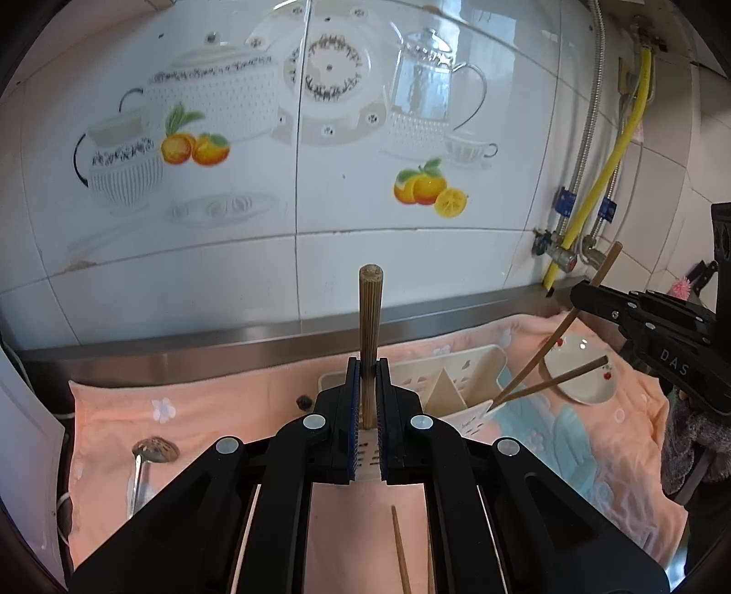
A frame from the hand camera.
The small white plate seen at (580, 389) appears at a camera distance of 384 mm.
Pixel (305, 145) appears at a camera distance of 219 mm.
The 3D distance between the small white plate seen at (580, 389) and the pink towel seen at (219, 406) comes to 581 mm.
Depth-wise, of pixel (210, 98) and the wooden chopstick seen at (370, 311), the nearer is the wooden chopstick seen at (370, 311).
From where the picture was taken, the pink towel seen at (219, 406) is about 295 mm away.
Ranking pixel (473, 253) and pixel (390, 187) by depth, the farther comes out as pixel (473, 253).
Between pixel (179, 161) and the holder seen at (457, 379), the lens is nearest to pixel (179, 161).
